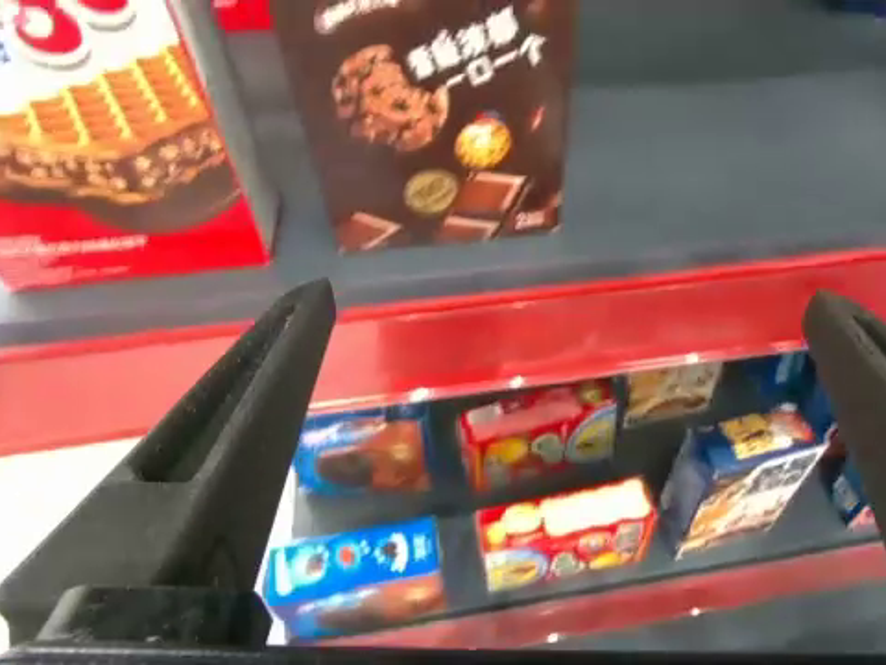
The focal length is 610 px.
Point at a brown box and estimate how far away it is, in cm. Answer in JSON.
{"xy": [429, 76], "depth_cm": 19.2}
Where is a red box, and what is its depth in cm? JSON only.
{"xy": [576, 532], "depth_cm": 50.4}
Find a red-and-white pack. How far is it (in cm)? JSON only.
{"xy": [83, 181], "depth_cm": 19.7}
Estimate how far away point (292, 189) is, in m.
0.267
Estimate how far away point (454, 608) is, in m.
0.518
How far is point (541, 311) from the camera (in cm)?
23.8
